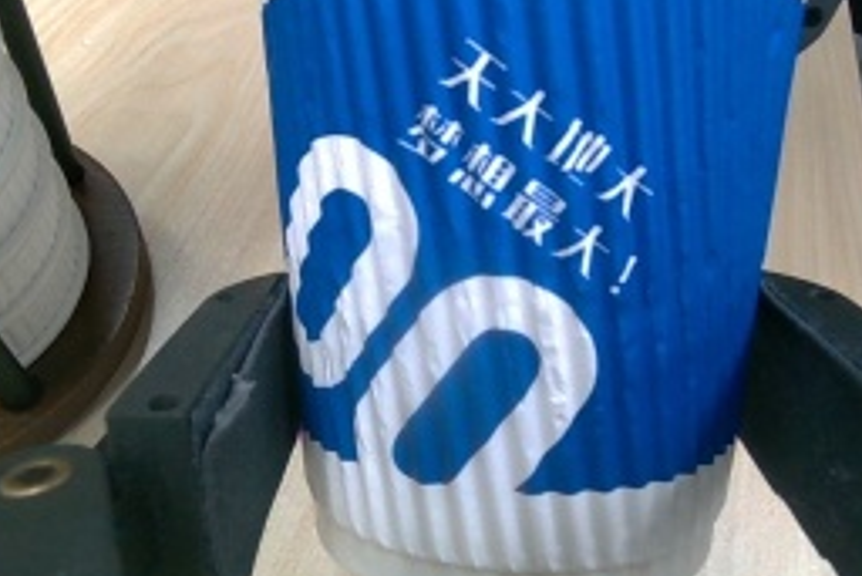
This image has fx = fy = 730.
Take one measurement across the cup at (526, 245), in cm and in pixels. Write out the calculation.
Real span: about 4.7 cm
Opposite edges: (287, 245), (762, 245)
Span in the image = 762 - 287 = 475 px
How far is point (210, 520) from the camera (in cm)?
6.6
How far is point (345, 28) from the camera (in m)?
0.061
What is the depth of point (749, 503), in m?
0.180
